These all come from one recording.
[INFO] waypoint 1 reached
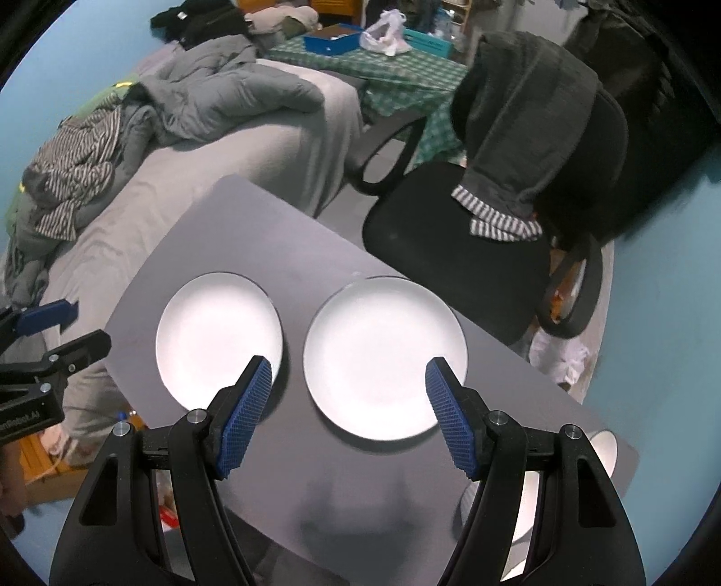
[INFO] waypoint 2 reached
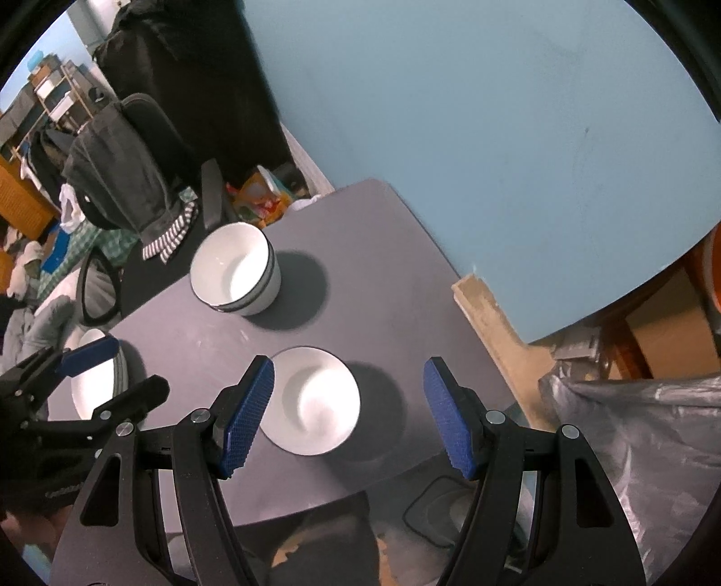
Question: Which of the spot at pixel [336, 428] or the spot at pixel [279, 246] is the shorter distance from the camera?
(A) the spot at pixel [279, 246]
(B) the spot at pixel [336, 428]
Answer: B

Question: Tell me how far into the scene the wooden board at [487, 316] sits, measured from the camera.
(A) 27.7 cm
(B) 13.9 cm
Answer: A

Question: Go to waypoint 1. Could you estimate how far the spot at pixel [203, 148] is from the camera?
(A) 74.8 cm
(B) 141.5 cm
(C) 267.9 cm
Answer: A

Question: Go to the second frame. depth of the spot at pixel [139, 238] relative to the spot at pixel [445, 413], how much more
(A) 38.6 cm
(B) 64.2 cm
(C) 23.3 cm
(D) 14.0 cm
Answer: B

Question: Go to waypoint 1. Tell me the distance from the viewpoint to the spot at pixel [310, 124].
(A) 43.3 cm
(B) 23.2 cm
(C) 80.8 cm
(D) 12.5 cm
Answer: C

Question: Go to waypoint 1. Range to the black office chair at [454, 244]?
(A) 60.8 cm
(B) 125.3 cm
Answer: A

